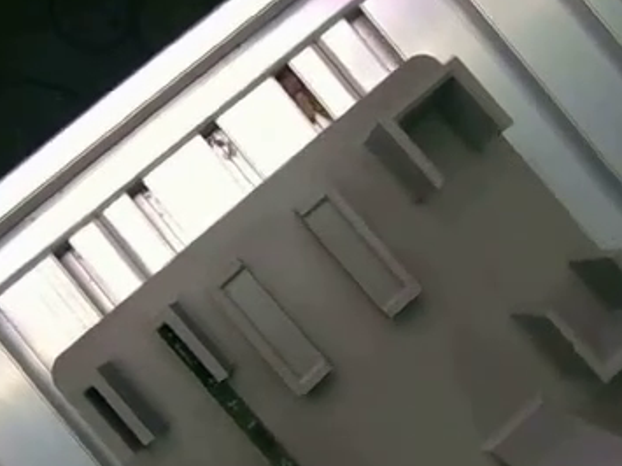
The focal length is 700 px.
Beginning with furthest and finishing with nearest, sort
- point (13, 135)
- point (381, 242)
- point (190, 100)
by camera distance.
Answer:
1. point (13, 135)
2. point (190, 100)
3. point (381, 242)

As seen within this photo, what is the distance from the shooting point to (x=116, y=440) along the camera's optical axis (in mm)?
256

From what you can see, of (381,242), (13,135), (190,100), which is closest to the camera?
(381,242)

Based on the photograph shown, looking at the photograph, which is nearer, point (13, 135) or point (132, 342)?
point (132, 342)

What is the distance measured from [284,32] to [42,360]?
172 mm

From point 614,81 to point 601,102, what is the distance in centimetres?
1.1

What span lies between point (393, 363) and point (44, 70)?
100.3cm

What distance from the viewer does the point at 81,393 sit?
10.07 inches

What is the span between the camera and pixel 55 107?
1.114 meters

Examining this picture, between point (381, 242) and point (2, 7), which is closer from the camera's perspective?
point (381, 242)

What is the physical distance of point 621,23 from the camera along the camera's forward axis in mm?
308

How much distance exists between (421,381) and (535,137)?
11.5cm

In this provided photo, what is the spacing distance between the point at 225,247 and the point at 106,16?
37.91 inches

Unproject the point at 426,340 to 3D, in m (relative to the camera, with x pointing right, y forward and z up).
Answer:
(0.048, 0.286, -0.044)

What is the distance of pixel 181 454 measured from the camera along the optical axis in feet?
0.916

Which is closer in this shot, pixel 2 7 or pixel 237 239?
pixel 237 239

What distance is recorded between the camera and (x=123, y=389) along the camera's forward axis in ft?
0.885

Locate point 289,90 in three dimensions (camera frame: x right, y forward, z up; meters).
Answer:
(-0.009, 0.302, 0.062)

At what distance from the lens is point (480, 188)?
11.51 inches

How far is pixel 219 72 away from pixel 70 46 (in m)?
0.921

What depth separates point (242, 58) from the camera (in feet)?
0.981

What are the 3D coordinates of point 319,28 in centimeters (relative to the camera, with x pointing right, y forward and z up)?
(0.4, 30.1, 8.8)

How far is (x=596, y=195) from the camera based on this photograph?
30.2 centimetres
